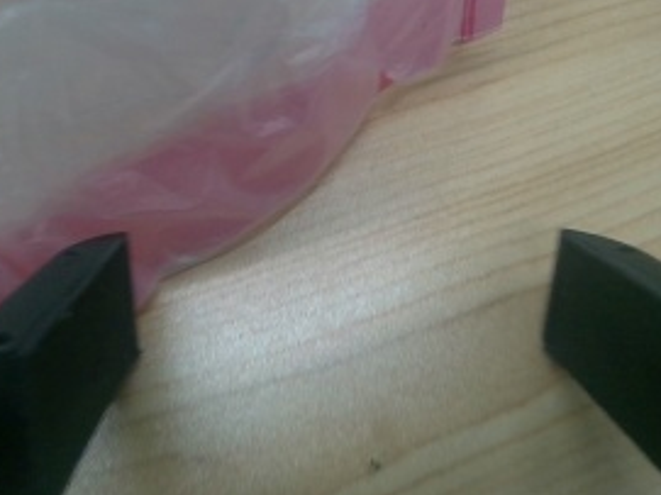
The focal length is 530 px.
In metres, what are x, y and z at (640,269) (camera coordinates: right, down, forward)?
(0.044, 0.003, 0.080)

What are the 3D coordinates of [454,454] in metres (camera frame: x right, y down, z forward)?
(0.023, 0.039, 0.104)

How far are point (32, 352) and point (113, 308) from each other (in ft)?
0.072

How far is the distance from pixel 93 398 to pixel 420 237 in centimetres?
7.4

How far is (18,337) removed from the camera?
0.059 metres

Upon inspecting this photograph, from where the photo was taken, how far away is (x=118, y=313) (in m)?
0.082

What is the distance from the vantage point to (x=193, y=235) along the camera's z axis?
0.320ft

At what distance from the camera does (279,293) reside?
112 mm

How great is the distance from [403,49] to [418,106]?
0.060 ft

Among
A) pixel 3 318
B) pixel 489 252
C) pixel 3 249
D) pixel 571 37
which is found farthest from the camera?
pixel 571 37

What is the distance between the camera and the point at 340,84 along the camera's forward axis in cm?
10.9

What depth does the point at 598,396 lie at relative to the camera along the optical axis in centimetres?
8.6

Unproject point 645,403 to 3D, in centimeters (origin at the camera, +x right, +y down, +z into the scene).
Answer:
(4.3, 2.1, 7.7)

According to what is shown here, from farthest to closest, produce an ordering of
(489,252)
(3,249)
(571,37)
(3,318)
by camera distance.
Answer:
(571,37)
(489,252)
(3,249)
(3,318)

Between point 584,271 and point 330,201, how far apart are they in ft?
0.177

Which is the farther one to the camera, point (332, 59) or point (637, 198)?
point (637, 198)

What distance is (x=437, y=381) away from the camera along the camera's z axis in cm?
10.8

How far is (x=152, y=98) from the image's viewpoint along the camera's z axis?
0.327ft

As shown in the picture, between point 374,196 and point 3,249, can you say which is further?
point 374,196

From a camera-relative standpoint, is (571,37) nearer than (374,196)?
No

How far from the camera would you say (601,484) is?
0.105m

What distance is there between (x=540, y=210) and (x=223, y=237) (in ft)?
0.237
